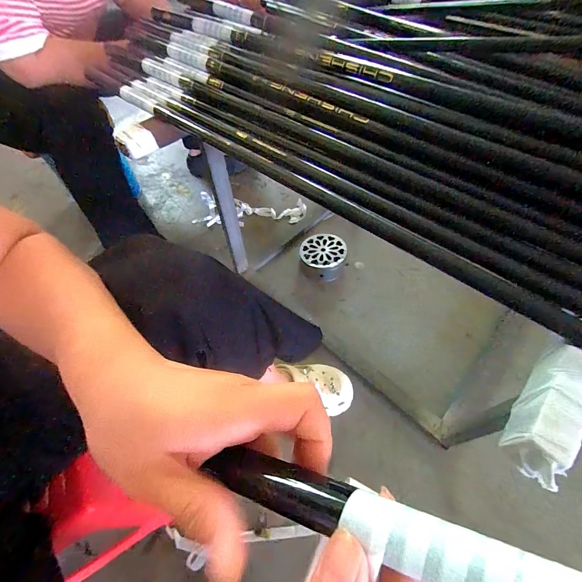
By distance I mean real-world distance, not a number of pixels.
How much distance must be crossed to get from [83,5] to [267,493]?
96.8cm

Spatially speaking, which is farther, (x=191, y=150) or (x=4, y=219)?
(x=191, y=150)

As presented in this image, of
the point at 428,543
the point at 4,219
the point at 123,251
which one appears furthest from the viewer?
the point at 123,251

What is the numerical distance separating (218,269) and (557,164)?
328 mm

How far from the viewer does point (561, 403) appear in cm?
18.2

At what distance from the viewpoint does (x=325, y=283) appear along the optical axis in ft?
2.892

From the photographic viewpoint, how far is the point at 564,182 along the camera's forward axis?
9.68 inches

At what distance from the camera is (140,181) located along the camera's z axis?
3.693 ft

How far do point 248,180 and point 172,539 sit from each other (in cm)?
102.8

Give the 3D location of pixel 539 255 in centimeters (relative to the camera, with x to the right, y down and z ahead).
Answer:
(19.9, -2.9, 23.9)

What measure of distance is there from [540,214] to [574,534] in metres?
0.715

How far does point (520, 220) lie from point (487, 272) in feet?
0.206

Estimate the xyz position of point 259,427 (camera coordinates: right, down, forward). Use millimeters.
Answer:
(-14, 62, 135)

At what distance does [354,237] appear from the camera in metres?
0.932

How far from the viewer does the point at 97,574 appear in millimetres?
512

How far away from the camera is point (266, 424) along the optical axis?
0.136m

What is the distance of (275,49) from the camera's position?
1.267 feet

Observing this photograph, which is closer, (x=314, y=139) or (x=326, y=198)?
(x=326, y=198)

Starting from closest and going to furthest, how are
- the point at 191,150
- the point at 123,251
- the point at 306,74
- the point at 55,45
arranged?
1. the point at 123,251
2. the point at 306,74
3. the point at 55,45
4. the point at 191,150

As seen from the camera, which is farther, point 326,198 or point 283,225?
point 283,225

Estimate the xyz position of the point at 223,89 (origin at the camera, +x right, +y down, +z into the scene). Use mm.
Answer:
(-89, -268, 397)

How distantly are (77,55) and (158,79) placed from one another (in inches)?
11.55

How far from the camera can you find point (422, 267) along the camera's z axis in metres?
0.844
